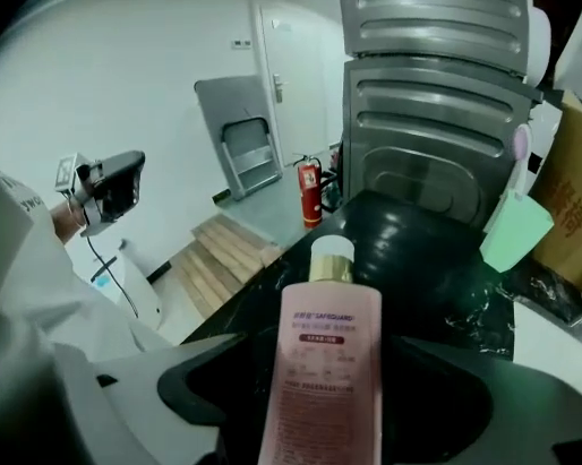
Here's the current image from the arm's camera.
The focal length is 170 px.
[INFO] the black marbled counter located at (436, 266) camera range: 0.16m.
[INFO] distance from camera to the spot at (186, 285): 1.11m.
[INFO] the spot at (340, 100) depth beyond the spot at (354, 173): 1.90m.
